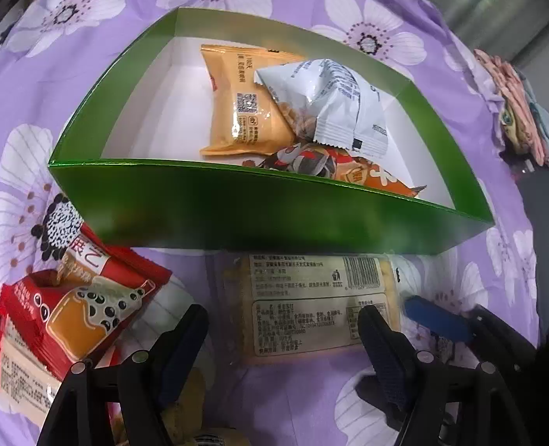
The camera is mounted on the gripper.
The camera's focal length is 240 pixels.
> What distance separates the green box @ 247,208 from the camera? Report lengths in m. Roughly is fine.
Its depth is about 0.09 metres.
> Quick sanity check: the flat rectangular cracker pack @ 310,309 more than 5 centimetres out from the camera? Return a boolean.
true
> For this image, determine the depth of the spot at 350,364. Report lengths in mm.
The spot at 350,364 sits about 120 millimetres away.
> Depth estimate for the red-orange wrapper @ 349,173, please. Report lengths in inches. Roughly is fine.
That's 5 inches.
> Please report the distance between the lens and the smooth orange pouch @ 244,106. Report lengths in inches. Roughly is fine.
I'd say 5 inches.
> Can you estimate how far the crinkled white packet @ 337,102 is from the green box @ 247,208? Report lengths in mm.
Somewhere around 60 millimetres.
